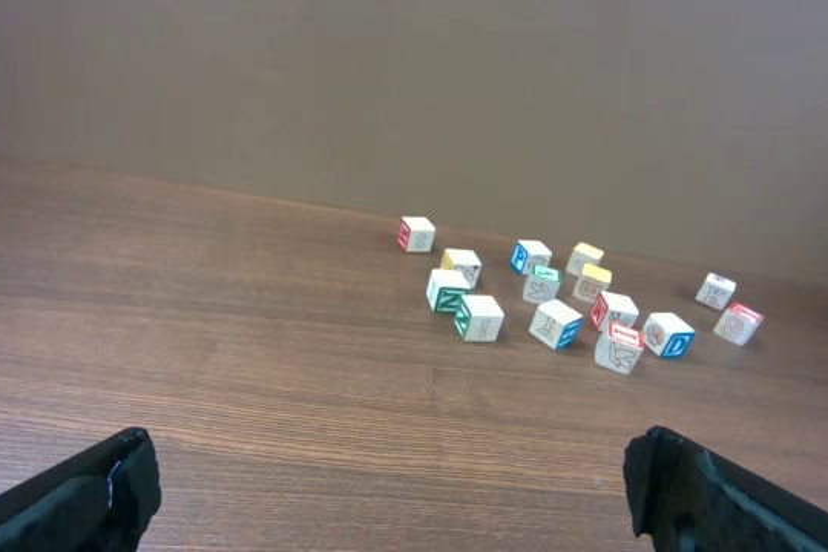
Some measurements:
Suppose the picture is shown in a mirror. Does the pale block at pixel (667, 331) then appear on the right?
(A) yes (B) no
(B)
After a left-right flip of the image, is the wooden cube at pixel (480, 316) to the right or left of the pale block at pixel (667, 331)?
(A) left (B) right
(B)
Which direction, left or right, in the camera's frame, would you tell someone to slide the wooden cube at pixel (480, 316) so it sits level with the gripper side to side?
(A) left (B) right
(A)
